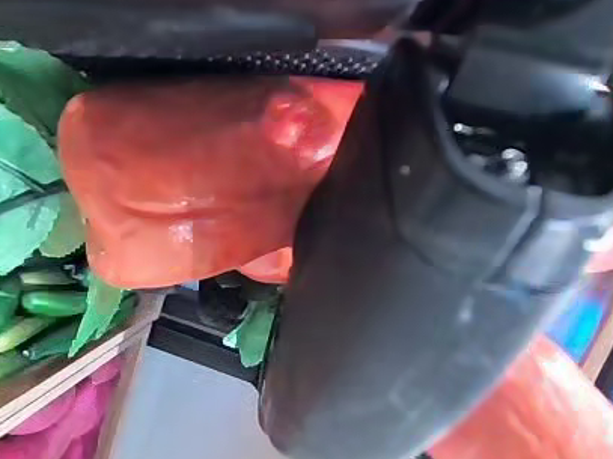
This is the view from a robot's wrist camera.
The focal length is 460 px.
Input: Depth difference? point (318, 349) vs. point (413, 163). Report lengths in inches.
Output: Estimated 0.8 inches.
Input: What's the camera's distance to point (470, 402)? Report lengths in inches.
Output: I'd estimate 3.0 inches.
Input: Which lies at the greater depth: point (446, 39) or point (214, 250)?
Output: point (214, 250)
Input: What's the depth to point (179, 175)? Report lengths in inches.
Output: About 2.9 inches.
